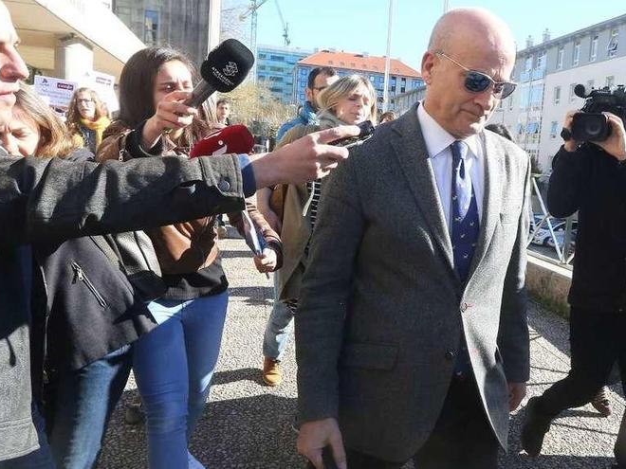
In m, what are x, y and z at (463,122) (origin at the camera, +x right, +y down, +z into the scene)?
(0.46, -0.34, 1.83)

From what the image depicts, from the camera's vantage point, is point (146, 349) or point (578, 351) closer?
point (146, 349)

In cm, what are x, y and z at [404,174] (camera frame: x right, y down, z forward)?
(27, -18, 179)

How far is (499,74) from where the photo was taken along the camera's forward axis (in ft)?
5.82

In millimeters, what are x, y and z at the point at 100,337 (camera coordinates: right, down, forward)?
(-681, 330, 1888)

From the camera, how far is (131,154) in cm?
220

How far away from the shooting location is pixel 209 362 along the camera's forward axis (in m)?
2.52

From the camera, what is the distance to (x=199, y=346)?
2459mm

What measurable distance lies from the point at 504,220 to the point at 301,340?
745 millimetres

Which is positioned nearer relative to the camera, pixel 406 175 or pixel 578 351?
pixel 406 175

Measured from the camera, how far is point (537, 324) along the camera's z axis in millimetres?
5702

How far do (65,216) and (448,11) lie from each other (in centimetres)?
124

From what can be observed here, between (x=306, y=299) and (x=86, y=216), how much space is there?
31.7 inches

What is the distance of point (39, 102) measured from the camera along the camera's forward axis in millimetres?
2099

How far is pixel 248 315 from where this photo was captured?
564 centimetres

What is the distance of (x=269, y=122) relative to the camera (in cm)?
5068

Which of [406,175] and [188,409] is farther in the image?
[188,409]

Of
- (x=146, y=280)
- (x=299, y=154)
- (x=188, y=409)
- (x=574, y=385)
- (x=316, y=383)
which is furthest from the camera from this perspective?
(x=574, y=385)

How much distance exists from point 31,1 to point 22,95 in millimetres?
9106

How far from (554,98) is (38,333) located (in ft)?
200

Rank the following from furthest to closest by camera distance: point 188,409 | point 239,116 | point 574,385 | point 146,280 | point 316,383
point 239,116, point 574,385, point 188,409, point 146,280, point 316,383

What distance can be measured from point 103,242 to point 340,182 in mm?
833

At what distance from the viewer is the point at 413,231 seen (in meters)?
1.73
